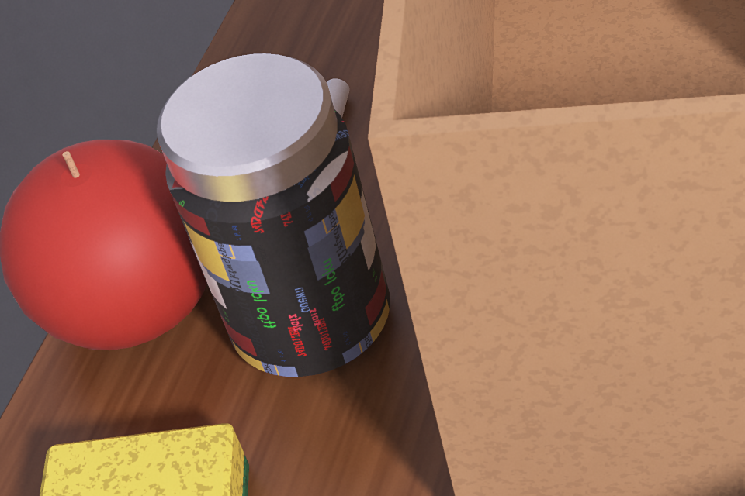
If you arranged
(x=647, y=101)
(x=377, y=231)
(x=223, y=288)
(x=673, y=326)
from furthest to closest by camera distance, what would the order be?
1. (x=377, y=231)
2. (x=223, y=288)
3. (x=673, y=326)
4. (x=647, y=101)

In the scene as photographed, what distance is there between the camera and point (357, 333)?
0.465 m

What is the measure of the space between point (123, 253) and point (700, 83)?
0.787 ft

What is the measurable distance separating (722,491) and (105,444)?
0.195m

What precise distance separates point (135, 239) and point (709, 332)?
20.0 centimetres

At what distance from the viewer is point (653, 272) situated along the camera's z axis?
1.078ft

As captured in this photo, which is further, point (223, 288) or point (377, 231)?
point (377, 231)

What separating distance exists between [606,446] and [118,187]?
0.610 feet

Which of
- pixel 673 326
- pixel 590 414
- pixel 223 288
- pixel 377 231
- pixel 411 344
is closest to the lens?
pixel 673 326

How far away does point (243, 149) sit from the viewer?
40.5 cm

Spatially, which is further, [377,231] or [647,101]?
[377,231]

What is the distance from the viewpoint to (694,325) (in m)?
0.342

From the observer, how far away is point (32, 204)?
46.2 cm

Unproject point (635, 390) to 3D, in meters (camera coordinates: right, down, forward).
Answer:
(0.071, 0.038, 0.365)

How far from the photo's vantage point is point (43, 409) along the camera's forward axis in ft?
1.604

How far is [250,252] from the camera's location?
0.423 m

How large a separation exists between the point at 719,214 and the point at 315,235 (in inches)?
5.89

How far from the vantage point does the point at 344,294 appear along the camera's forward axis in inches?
17.69

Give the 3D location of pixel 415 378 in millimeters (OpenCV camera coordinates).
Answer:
(15, 45, 469)

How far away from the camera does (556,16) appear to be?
1.909 feet

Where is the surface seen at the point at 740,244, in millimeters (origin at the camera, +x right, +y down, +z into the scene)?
(87, -1, 319)

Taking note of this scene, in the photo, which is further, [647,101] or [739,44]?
[739,44]

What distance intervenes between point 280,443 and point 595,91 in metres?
0.197
